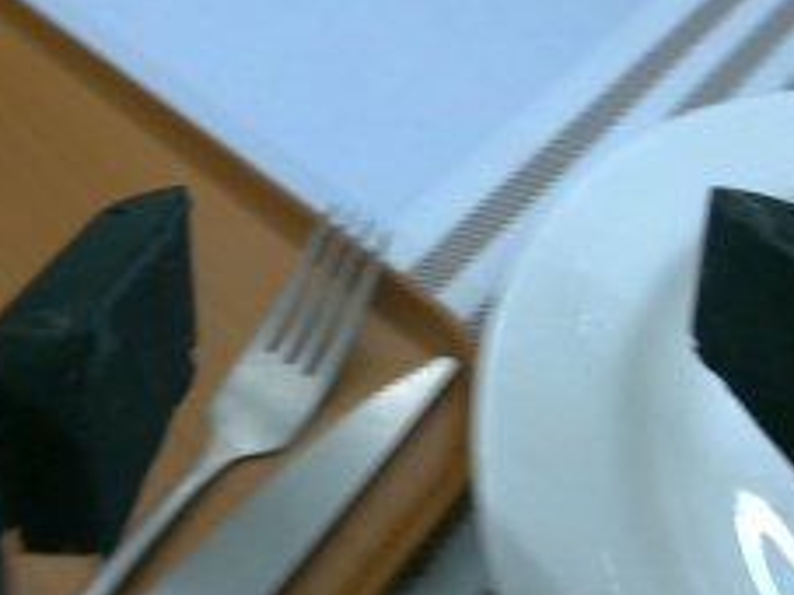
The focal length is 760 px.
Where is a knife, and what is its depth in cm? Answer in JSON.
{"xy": [236, 572], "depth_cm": 15.6}
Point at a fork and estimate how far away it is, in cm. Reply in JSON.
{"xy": [281, 376], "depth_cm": 18.6}
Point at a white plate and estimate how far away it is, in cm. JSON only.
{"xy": [645, 509], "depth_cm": 14.9}
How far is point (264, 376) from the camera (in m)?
0.187
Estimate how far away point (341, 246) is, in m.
0.202
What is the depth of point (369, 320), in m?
0.200
